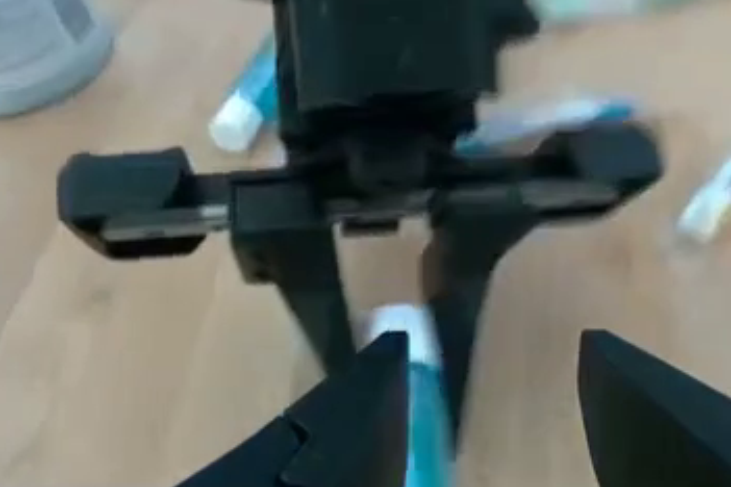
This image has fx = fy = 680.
Can you confirm the white-capped teal tube at 248,111 lies to the right of the end effector? Answer yes or no. -> no
Along the direction of approach, how far does the white-capped teal tube at 248,111 lie ahead of the tips? -> About 258mm, forward only.
